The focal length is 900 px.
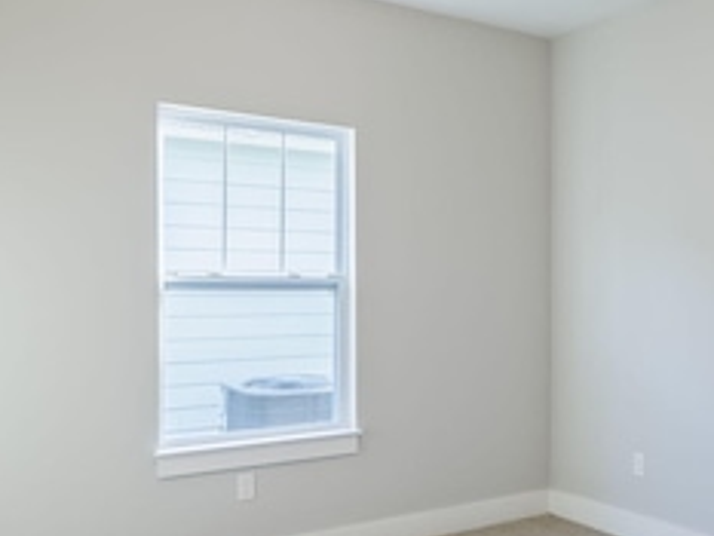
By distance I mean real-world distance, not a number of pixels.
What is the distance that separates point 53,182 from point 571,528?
296cm

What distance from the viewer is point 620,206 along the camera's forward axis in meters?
4.50

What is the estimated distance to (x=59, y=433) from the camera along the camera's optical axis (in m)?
3.97

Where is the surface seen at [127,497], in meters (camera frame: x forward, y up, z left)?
(4.09, -0.95, 0.90)

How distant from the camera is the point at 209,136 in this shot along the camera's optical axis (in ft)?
14.2

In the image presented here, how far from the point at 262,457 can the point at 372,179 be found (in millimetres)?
1427

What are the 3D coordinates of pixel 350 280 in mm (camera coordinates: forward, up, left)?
(4561, -59, -6)

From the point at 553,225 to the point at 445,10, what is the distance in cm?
132

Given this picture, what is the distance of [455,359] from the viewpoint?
4.78 meters

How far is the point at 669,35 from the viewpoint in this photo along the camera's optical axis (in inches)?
164

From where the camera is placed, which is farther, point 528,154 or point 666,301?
point 528,154

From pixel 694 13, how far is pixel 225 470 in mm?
3014

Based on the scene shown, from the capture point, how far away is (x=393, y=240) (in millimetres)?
4651

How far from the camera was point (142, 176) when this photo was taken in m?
4.11

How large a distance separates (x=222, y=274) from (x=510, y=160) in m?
1.66

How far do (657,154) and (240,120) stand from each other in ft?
6.51

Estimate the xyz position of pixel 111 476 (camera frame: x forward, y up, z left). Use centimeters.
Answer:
(406, -86, 95)

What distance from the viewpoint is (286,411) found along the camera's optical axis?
4494 mm

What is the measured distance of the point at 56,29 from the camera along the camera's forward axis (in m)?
3.96
